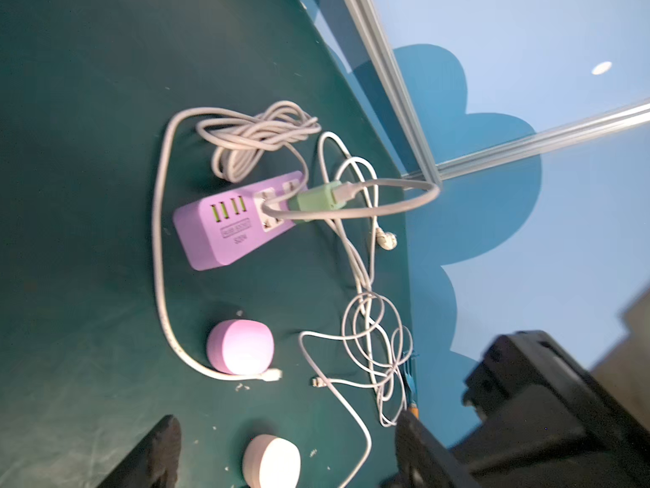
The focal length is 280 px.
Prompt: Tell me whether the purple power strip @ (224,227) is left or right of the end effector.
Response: left

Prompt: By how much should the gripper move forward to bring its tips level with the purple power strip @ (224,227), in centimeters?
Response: 13.4

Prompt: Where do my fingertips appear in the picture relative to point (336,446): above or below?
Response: above

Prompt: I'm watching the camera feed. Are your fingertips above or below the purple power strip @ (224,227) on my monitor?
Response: below

